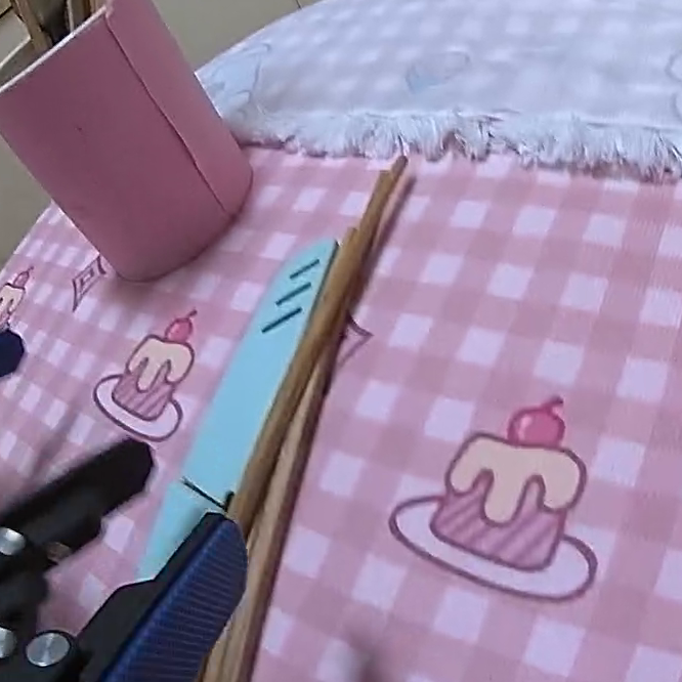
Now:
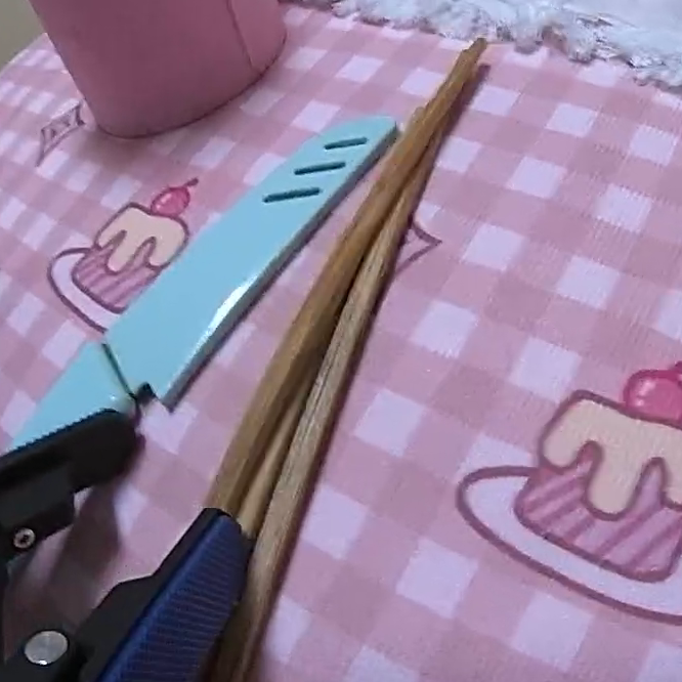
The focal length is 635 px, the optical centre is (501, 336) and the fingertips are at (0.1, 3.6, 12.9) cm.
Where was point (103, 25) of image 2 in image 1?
[100, 198]
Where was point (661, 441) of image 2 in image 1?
[538, 462]
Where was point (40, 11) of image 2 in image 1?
[50, 194]
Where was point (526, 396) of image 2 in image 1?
[437, 442]
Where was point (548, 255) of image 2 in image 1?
[450, 330]
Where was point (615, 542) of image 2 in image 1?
[505, 543]
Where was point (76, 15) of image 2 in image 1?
[77, 194]
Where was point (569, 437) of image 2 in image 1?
[468, 468]
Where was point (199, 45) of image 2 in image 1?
[177, 203]
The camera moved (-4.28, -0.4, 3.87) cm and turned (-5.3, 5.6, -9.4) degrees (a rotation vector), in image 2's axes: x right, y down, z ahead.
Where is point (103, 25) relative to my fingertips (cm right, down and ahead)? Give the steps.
Match in image 1: (100, 198)
Lens distortion: too large to triangulate
Depth by eye ~ 14.4 cm
Right of the camera ~ -11.8 cm
Down from the camera ~ -9.2 cm
From the fingertips = (right, down, depth) - fingertips = (-11.8, -9.2, 14.4) - (0.1, 3.6, 12.9) = (-11.9, -12.8, 1.5) cm
Would closing now pinch that exact spot? no
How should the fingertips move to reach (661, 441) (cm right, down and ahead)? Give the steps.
Match in image 1: (538, 462)
Lens distortion: small
Without the rotation = (538, 462) rotated by (5.3, -5.6, 9.4) degrees = (460, 401)
Disparity in x = 460 - 661 = -201 px
Pixels from centre = 460 - 501 = -41 px
Depth = (focal length * move right - pixels from centre * move ahead) / disparity = (635 * (-4.28) - (-41) * 3.87) / (-201) = (-2717.8 - (-158.67)) / (-201) = -2559.13 / (-201) = 12.7 cm
Right of the camera = (x - centre x) * depth / focal length = (661 - 501) * 12.7 / 635 = 3.2 cm
Down from the camera = (y - centre y) * depth / focal length = (441 - 336) * 12.7 / 635 = 2.1 cm
From the fingertips = (right, down, depth) - fingertips = (3.2, 2.1, 12.7) - (0.1, 3.6, 12.9) = (3.1, -1.5, -0.2) cm
Would closing now pinch that exact spot? maybe
